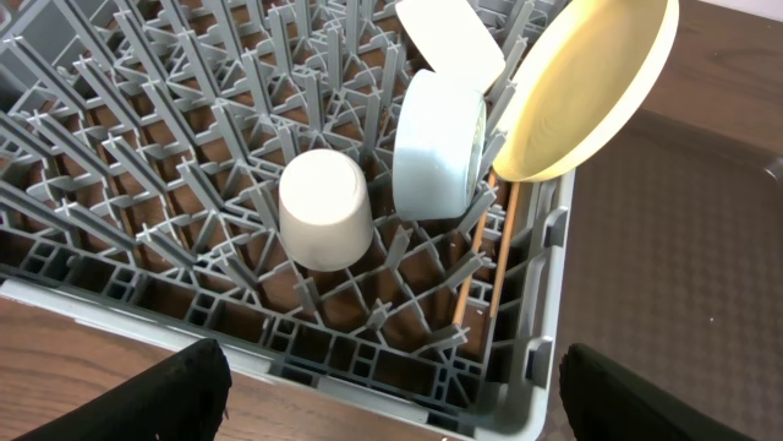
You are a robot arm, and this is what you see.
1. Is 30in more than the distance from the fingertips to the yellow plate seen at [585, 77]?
yes
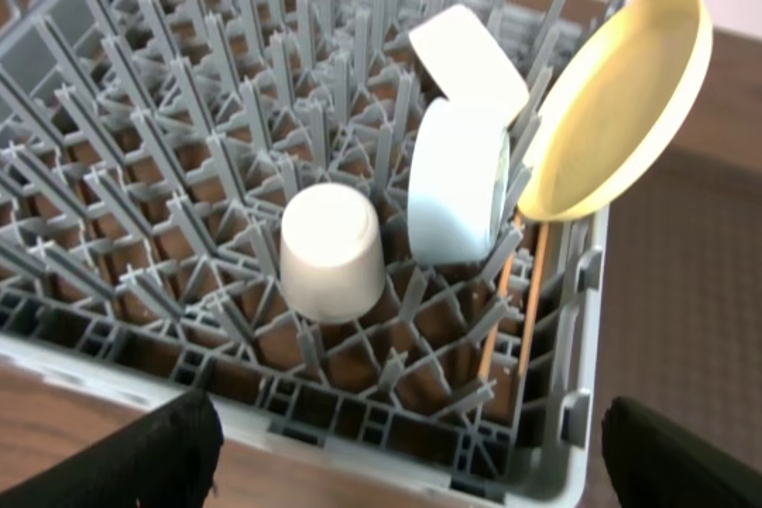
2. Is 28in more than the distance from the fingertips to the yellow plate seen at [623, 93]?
yes
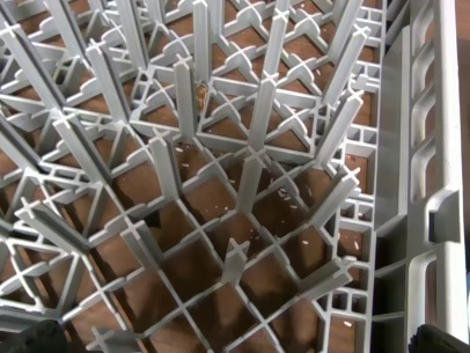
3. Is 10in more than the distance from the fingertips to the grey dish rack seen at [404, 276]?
yes
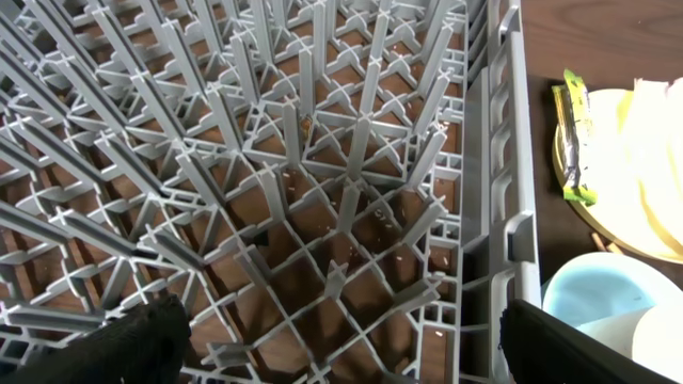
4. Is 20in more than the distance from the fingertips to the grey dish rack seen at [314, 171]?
yes
